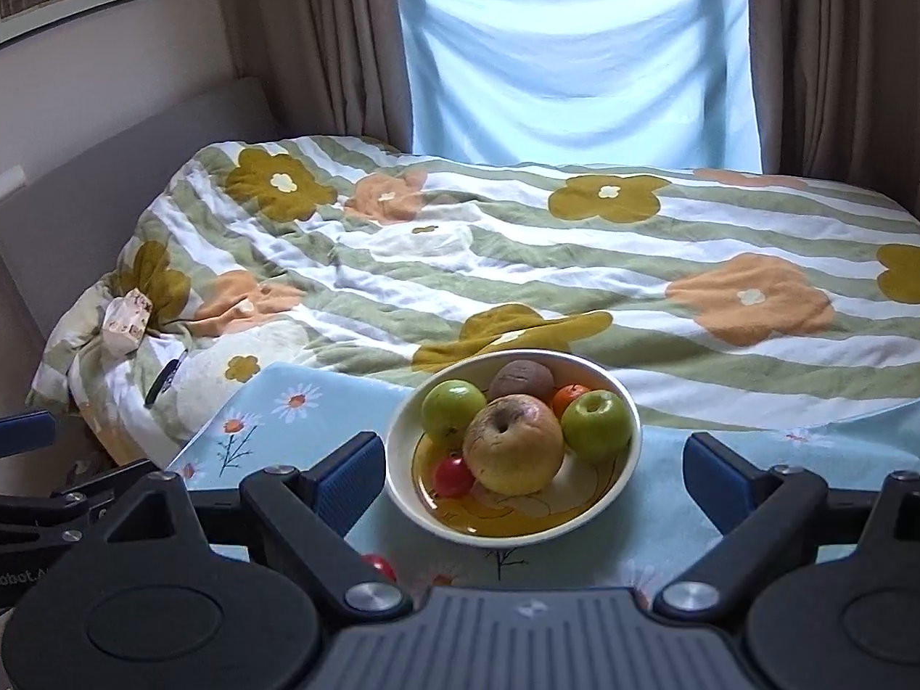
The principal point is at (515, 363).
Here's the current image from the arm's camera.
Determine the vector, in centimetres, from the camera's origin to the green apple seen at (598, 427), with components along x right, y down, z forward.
4.8, 8.1, 37.2

